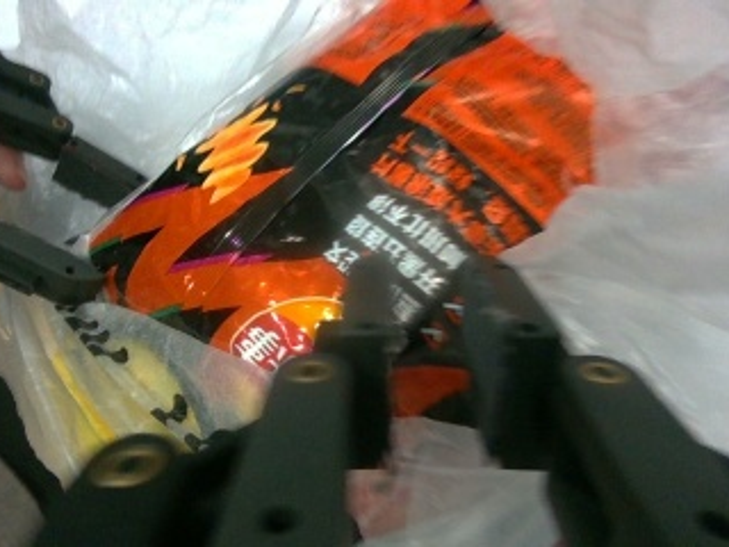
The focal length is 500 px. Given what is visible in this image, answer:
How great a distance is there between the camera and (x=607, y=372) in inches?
2.76

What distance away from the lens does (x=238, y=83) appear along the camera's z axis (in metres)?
0.28

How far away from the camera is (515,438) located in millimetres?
78

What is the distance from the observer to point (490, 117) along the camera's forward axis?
0.13 meters

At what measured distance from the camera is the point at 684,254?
0.18 m

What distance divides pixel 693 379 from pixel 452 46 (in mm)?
133

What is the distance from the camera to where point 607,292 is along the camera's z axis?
18.0 centimetres

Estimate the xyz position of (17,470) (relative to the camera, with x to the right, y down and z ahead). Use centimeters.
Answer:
(-16.9, 9.6, 24.4)

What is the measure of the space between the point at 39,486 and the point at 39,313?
10.1 cm

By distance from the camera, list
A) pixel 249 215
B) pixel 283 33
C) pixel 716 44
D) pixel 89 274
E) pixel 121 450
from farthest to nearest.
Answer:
pixel 283 33 → pixel 716 44 → pixel 89 274 → pixel 249 215 → pixel 121 450

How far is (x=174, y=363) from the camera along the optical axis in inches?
5.76

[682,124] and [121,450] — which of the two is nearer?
[121,450]

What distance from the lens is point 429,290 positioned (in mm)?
107

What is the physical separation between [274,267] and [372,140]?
0.04 meters

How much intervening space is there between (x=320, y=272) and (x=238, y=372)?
33mm

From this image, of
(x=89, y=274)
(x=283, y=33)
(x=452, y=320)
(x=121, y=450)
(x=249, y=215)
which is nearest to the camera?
(x=121, y=450)

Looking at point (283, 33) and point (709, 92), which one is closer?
point (709, 92)

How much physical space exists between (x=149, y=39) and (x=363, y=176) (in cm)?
25.0

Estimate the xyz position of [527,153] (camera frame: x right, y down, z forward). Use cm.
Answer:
(4.5, -3.3, 13.5)

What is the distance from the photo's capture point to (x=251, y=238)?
123mm

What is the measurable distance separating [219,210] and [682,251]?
0.16m

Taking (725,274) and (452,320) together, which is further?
(725,274)

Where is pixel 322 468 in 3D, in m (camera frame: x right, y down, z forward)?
(-0.004, 0.021, 0.054)
